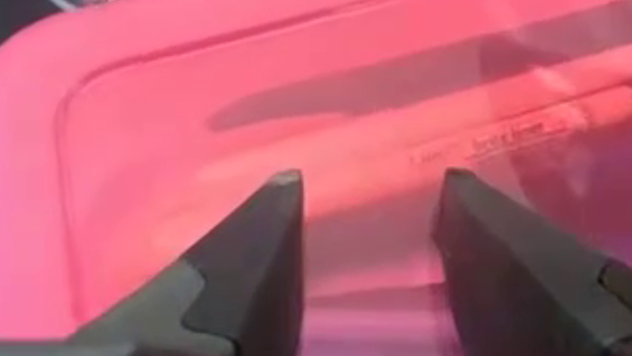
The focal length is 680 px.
The supply box @ (x=518, y=109) — depth? Answer in a sentence. -> The depth is 5.7 inches.
Find the distance between the dark pen @ (x=331, y=109) and the camera. Answer in a sentence. -> Its depth is about 5.4 inches.
How far is point (x=331, y=142) from where the picture was taken? Tell me briefly. -> Roughly 5.4 inches from the viewpoint.
Measure how far the pencil @ (x=477, y=130) and point (x=620, y=155) are from each other. Tell me briefly. -> Roughly 1.3 inches in a straight line.
Say the depth of point (x=628, y=169). Tell me briefly. -> Around 5.8 inches.
What's the depth of the pencil @ (x=477, y=130) in this frame? Answer in a sentence. -> It's about 5.6 inches away.
